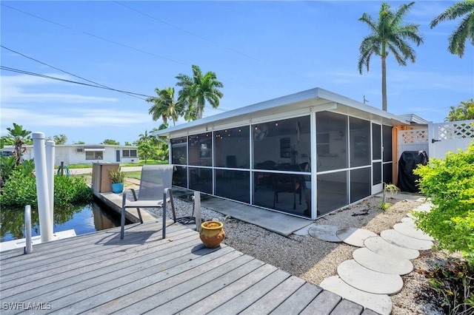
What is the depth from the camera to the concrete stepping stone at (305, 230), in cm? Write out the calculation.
Edges: (293, 233), (315, 223)
Actual span across the view ≈ 42.9 cm
Span in the image = √((315 − 293)² + (233 − 223)²) = 24 px
Focal length ≈ 220 px
Depth = focal length × actual span ÷ span in the image = 220 × 42.9 ÷ 24 = 393.2 cm
